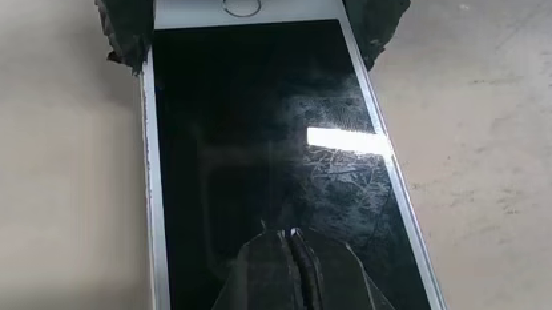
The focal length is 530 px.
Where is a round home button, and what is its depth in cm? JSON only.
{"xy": [241, 4], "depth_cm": 13.6}
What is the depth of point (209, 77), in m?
0.123
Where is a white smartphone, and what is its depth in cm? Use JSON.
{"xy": [268, 135], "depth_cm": 11.8}
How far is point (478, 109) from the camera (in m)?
0.133
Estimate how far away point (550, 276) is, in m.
0.111
